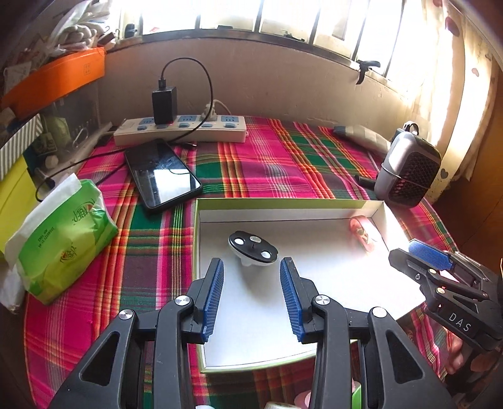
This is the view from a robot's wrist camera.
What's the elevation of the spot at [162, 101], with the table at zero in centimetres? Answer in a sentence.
Measured up from the table, the spot at [162, 101] is at 7.3 centimeters.

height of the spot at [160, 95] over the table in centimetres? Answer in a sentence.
Relative to the table, the height of the spot at [160, 95] is 8.4 centimeters.

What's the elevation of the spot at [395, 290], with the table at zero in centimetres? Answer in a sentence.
Measured up from the table, the spot at [395, 290] is at 0.0 centimeters.

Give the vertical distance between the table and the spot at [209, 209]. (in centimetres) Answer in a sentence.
Measured up from the table, the spot at [209, 209] is at 2.3 centimeters.

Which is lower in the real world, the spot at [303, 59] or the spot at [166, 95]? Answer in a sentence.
The one that's lower is the spot at [166, 95].

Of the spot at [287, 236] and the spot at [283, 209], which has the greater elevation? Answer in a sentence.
The one that's higher is the spot at [283, 209].

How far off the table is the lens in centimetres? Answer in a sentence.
The lens's height over the table is 16.5 centimeters.

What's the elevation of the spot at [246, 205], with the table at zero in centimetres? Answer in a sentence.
Relative to the table, the height of the spot at [246, 205] is 2.7 centimeters.

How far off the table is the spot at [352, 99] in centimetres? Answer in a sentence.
Measured up from the table, the spot at [352, 99] is at 10.3 centimeters.

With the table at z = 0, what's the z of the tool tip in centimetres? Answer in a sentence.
The tool tip's height over the table is 4.6 centimeters.

